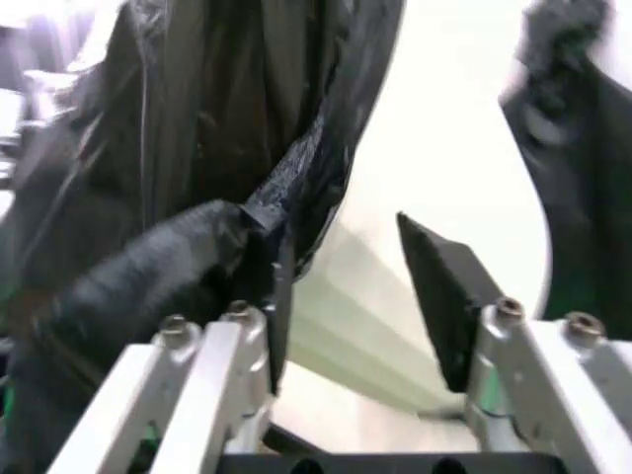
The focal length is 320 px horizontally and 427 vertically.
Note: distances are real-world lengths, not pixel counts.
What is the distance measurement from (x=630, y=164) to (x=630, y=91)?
54 mm

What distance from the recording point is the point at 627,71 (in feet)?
1.036

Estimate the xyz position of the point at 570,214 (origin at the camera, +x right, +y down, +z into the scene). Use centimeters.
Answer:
(28.6, -2.1, 35.1)

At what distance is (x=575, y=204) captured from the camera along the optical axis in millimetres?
348

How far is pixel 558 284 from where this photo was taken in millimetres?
362

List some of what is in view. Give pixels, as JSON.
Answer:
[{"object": "bin", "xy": [395, 326]}, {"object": "bag", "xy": [217, 148]}]

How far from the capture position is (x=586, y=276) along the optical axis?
1.138 ft

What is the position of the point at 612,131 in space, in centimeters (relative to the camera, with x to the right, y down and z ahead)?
(30.5, -8.2, 32.2)

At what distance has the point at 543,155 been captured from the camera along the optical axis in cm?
36.5

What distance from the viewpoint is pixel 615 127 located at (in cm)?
32.0

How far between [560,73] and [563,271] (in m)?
0.163

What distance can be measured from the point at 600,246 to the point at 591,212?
2.8cm

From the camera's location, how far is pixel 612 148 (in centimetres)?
32.3

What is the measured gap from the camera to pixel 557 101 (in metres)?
0.351
